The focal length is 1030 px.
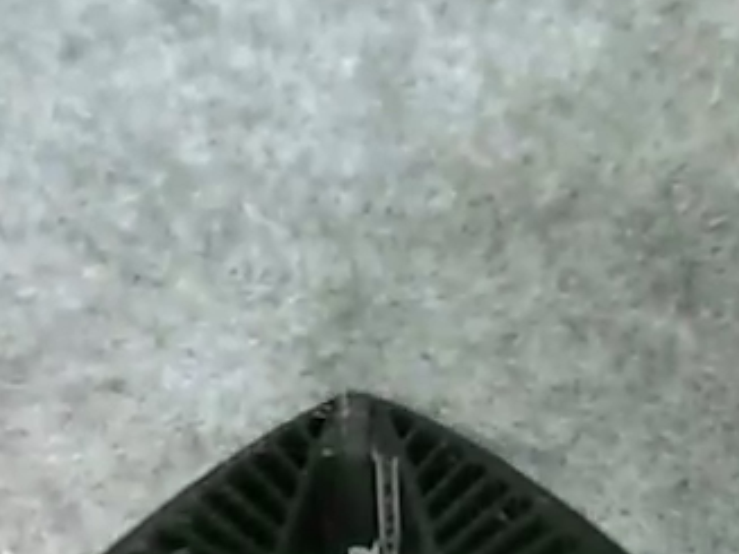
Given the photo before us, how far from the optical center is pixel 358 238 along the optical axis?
11.3cm

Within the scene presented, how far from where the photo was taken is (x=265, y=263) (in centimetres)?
11.4

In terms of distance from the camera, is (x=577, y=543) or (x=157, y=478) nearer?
(x=577, y=543)

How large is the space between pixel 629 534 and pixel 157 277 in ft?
0.212

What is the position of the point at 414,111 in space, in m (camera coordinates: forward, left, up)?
(0.108, -0.005, 0.017)

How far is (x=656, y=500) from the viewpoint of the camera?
12.4 cm

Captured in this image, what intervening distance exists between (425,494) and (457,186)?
33 millimetres

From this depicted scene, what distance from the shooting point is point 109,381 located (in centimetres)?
12.0

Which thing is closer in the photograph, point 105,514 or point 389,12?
point 389,12

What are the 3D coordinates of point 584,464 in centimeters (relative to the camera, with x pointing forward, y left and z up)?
(12.2, -2.6, -2.2)

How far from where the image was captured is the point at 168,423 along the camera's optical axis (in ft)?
0.400

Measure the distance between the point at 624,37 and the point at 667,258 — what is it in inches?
0.99

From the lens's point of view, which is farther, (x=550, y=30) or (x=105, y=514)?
(x=105, y=514)

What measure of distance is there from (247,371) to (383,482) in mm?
21

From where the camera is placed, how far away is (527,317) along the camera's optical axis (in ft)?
0.380

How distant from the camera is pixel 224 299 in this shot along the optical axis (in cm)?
11.6

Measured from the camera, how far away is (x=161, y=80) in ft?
0.353

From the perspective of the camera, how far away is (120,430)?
0.402 feet

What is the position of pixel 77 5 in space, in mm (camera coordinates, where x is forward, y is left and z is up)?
(105, 29, 27)

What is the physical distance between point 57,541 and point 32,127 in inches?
2.01

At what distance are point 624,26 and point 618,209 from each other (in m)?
0.020
